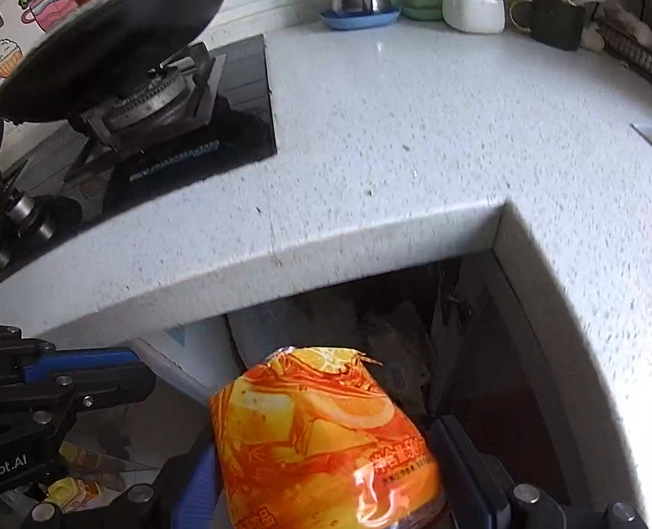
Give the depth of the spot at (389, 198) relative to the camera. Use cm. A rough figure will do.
22 cm
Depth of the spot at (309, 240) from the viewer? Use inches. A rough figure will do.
8 in
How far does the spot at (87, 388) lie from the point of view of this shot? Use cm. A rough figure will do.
11 cm
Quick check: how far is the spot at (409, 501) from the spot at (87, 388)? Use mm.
119 mm
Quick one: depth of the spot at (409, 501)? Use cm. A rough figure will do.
7 cm
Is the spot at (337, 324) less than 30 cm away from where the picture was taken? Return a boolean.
False
